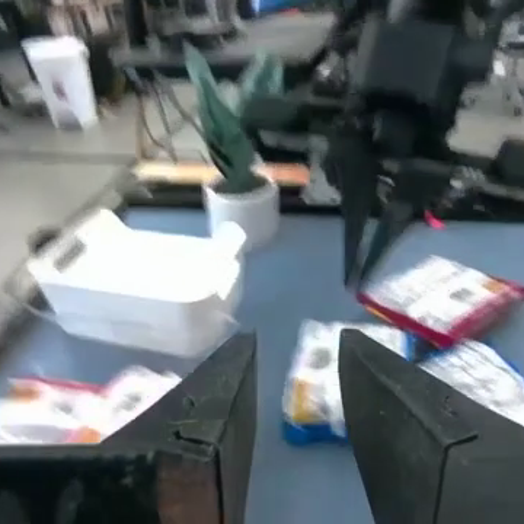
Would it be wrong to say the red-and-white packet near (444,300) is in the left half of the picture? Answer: Yes.
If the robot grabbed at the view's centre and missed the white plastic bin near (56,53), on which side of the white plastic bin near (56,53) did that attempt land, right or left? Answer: Right.
